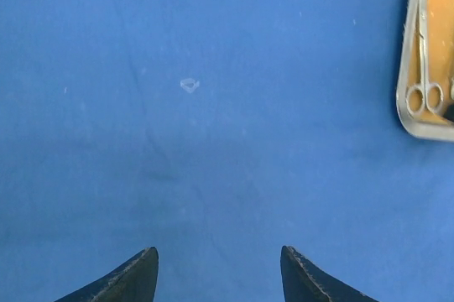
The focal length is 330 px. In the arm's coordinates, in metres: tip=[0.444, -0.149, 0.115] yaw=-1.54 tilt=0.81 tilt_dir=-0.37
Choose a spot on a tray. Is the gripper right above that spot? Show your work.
Tray: pixel (447, 7)
Going straight down, the gripper lands at: (175, 217)
Offset right in the picture ≈ 0.267 m
Offset up in the picture ≈ 0.190 m
Picture right, in the arm's axes = (cos(yaw), sin(yaw)) = (cos(-1.54), sin(-1.54)) = (0.031, -1.000)
Picture up, in the arm's axes = (-sin(yaw), cos(yaw)) = (1.000, 0.031)
Move = offset right × picture right + offset up × picture up = 0.267 × (0.031, -1.000) + 0.190 × (1.000, 0.031) = (0.198, -0.261) m
New position = tip + move = (0.444, -0.149) + (0.198, -0.261) = (0.642, -0.410) m
Distance to move = √(0.198² + (-0.261)²) = 0.328 m
Lined up (within 0.02 m)? 0.328 ≥ 0.02, so no
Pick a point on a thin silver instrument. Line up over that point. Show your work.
Thin silver instrument: pixel (425, 86)
Going straight down, the gripper lands at: (175, 217)
Offset right in the picture ≈ 0.245 m
Offset up in the picture ≈ 0.113 m
Picture right, in the arm's axes = (cos(yaw), sin(yaw)) = (cos(-1.54), sin(-1.54)) = (0.031, -1.000)
Picture up, in the arm's axes = (-sin(yaw), cos(yaw)) = (1.000, 0.031)
Move = offset right × picture right + offset up × picture up = 0.245 × (0.031, -1.000) + 0.113 × (1.000, 0.031) = (0.121, -0.241) m
New position = tip + move = (0.444, -0.149) + (0.121, -0.241) = (0.565, -0.390) m
Distance to move = √(0.121² + (-0.241)²) = 0.270 m
Lined up to begin with (within 0.02 m)? 0.270 ≥ 0.02, so no
